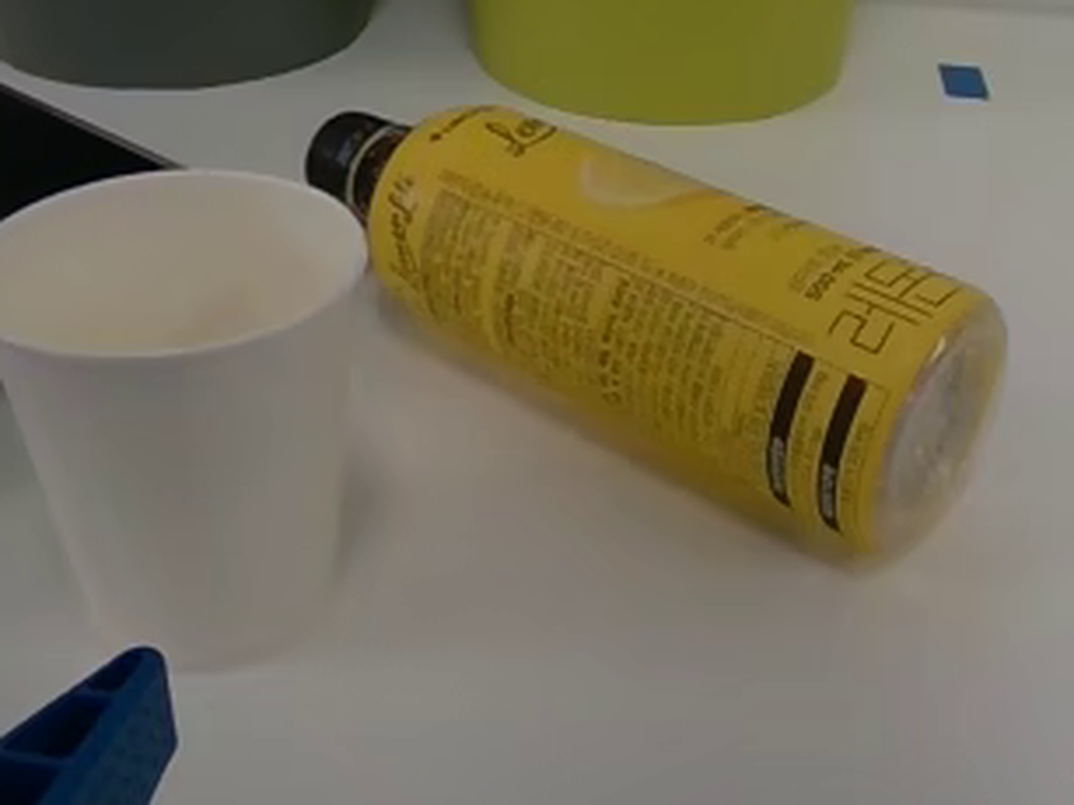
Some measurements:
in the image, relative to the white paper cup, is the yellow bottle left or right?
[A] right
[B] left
A
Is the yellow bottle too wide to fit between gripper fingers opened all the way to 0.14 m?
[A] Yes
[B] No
B
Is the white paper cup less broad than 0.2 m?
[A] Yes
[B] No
A
